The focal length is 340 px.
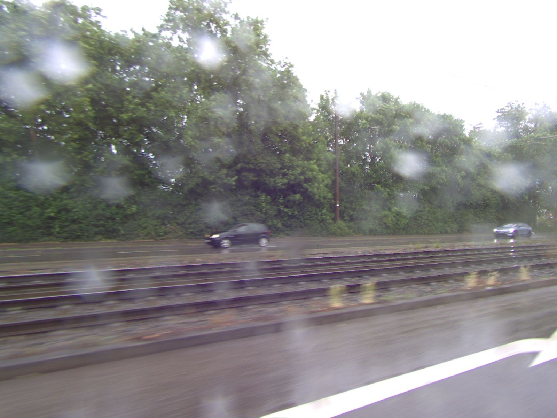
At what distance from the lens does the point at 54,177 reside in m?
21.1

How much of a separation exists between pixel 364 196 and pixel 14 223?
29.8m

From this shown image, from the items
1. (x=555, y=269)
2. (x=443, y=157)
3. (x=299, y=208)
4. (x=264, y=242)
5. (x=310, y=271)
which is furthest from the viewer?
(x=443, y=157)

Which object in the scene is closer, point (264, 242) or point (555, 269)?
point (555, 269)

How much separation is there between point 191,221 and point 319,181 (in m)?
11.0

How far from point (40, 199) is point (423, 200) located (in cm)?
3533

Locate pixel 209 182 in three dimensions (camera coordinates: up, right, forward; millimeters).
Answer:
(1968, -5319, 26548)

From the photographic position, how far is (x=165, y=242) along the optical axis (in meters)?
21.2

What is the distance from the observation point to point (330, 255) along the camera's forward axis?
12.5m

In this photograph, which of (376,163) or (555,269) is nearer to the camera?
(555,269)

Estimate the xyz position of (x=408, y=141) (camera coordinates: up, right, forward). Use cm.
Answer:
(732, 1465, 3856)

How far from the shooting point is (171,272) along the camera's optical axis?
8059 millimetres

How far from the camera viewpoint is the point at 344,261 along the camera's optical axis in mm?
10736

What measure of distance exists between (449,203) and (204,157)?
29.4m

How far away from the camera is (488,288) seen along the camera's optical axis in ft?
21.7

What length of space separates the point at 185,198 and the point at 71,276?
17176 mm

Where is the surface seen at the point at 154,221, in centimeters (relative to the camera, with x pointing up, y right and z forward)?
(-86, -876, 2421)

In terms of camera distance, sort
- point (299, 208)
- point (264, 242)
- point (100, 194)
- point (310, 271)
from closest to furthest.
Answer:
point (310, 271) → point (264, 242) → point (100, 194) → point (299, 208)

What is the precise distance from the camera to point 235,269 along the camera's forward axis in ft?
29.7

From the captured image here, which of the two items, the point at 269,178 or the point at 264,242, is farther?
the point at 269,178

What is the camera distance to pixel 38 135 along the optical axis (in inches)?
944

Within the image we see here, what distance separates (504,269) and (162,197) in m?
20.9

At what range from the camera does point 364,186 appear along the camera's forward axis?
3743cm
